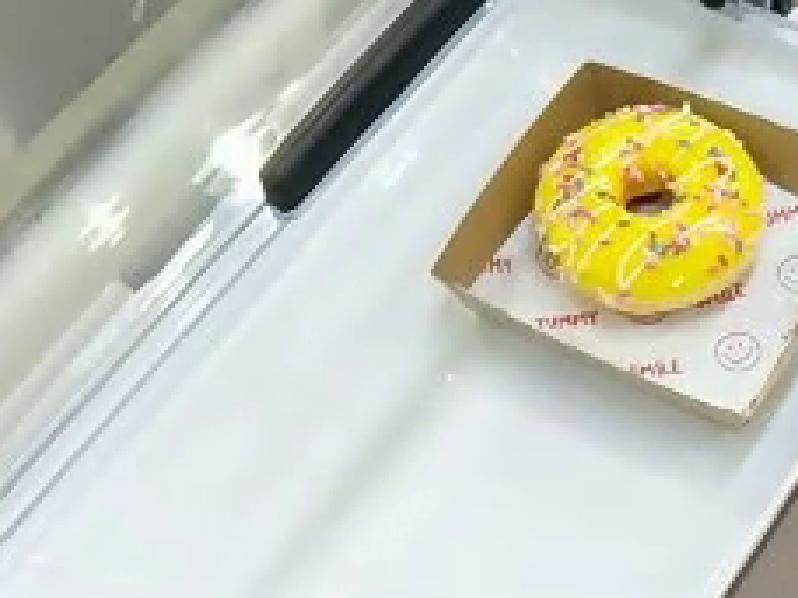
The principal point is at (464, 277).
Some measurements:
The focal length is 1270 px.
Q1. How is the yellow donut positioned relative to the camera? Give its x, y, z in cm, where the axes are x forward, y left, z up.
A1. (51.7, -7.5, 3.3)

